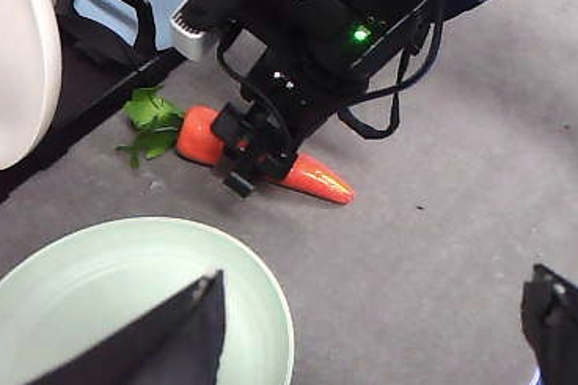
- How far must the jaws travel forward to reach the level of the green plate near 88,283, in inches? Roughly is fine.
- 11 in
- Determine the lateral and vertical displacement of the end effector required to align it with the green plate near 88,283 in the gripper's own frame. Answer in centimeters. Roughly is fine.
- left by 19 cm and down by 18 cm
